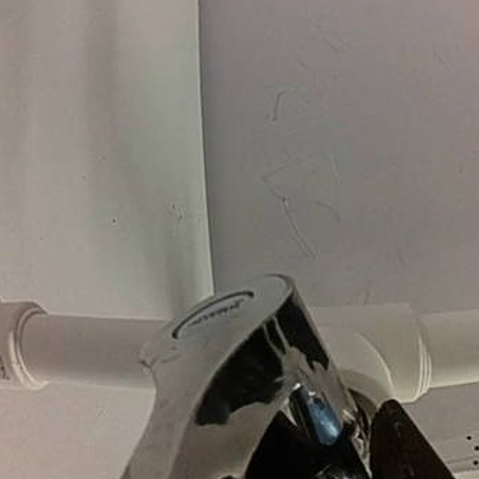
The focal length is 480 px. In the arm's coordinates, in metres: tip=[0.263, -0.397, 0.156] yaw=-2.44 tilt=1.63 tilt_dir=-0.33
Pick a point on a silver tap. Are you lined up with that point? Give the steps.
Silver tap: pixel (254, 408)
Where the gripper would land if lowered straight down: left of the image
Gap right in the image ≈ -0.008 m, after correcting for the viewing angle (in raw pixels, the point is right of the landing spot)
Gap up in the image ≈ -0.012 m
Image right, in the arm's axes = (cos(yaw), sin(yaw)) = (cos(-2.44), sin(-2.44)) = (-0.764, -0.645)
Image up, in the arm's axes = (-sin(yaw), cos(yaw)) = (0.645, -0.764)
Move = gap right × image right + gap up × image up = -0.008 × (-0.764, -0.645) + (-0.012) × (0.645, -0.764) = (-0.002, 0.014) m
Goal = tip + move = (0.263, -0.397) + (-0.002, 0.014) = (0.261, -0.383) m
Distance to move = √((-0.002)² + 0.014²) = 0.014 m
Lined up (within 0.02 m)? 0.014 < 0.02, so yes
